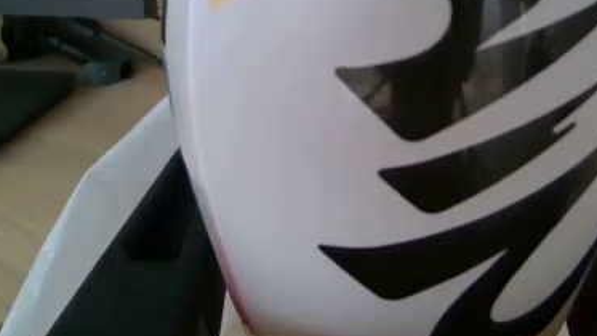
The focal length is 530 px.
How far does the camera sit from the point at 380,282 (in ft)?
0.231

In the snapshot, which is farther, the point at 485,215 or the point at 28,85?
the point at 28,85

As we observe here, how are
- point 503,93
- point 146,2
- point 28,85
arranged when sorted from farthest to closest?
1. point 28,85
2. point 146,2
3. point 503,93

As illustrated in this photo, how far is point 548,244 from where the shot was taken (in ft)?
0.225

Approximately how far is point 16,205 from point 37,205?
0.043 ft

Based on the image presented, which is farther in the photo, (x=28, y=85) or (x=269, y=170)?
(x=28, y=85)

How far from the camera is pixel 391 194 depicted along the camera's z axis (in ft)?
0.207

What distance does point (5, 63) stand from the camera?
50.8cm

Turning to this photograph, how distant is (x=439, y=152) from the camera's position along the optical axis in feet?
0.197

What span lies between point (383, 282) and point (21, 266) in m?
0.270

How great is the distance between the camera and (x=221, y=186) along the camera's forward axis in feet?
0.231

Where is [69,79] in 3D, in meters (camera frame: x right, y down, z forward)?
(-0.192, -0.075, 0.453)

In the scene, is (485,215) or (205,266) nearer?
(485,215)

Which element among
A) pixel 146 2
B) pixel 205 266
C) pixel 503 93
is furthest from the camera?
pixel 146 2

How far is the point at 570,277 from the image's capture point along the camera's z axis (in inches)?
2.95

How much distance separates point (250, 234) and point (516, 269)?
0.036 metres

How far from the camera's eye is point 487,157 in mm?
60

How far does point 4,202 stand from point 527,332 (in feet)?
1.100

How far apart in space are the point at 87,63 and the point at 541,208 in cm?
48.9

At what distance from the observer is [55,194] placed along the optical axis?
339mm

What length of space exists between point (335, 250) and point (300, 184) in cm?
1.0

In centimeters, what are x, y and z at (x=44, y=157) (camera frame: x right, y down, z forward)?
(-17.5, -0.8, 37.6)

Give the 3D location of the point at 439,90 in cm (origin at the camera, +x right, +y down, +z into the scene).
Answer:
(1.6, -0.9, 5.6)
